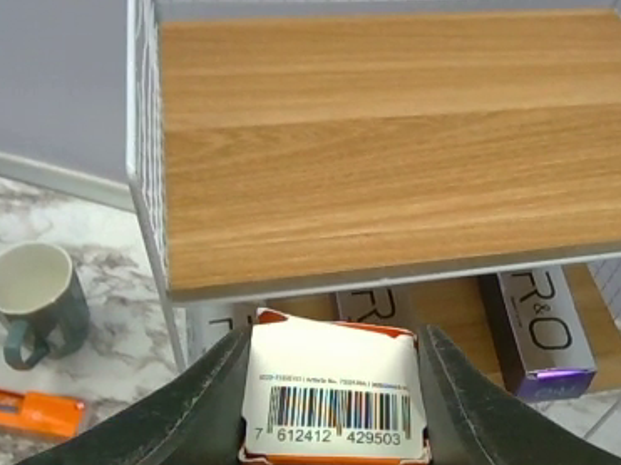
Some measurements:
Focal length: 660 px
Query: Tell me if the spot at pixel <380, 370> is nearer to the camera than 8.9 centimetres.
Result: No
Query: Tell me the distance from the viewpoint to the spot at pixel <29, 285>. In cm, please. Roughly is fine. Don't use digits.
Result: Sixty-five centimetres
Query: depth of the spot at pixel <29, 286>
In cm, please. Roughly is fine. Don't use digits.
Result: Sixty-five centimetres
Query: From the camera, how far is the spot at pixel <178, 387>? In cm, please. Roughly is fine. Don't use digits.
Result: Eleven centimetres
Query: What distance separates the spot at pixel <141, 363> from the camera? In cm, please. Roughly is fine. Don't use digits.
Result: Seventy-one centimetres
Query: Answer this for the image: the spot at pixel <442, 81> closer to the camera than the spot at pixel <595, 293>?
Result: Yes
